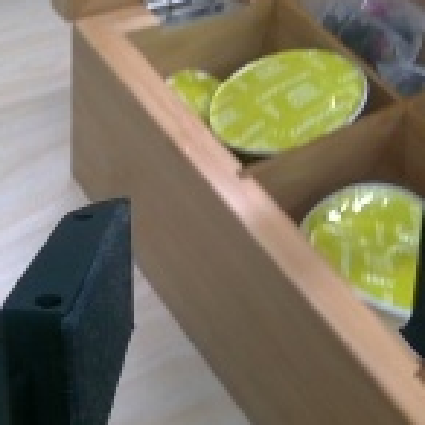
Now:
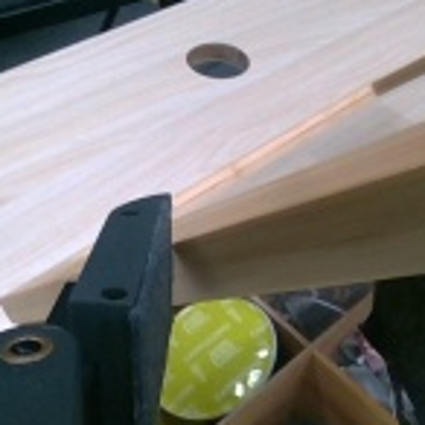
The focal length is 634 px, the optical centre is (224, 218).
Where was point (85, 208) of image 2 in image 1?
hidden
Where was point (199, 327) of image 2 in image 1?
[275, 73]
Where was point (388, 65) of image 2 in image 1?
out of view
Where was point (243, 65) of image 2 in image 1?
out of view
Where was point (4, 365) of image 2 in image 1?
on the gripper
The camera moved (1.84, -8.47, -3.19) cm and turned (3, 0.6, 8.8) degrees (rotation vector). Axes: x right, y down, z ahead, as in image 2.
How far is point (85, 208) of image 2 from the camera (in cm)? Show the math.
Match in image 1: hidden, so can't triangulate
Depth: about 38.1 cm
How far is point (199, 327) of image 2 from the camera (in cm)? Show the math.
Match in image 1: (275, 73)
Lens distortion: small
Without the rotation = (275, 73) rotated by (-3, -0.6, -8.8) degrees = (248, 102)
Disparity in y = 102 - 327 = -225 px
Pixels from centre = 102 - 218 = -116 px
Depth = (focal length * move down - pixels from centre * move ahead) / disparity = (634 * (-8.47) - (-116) * (-3.19)) / (-225) = (-5369.98 - 370.04) / (-225) = -5740.02 / (-225) = 25.5 cm
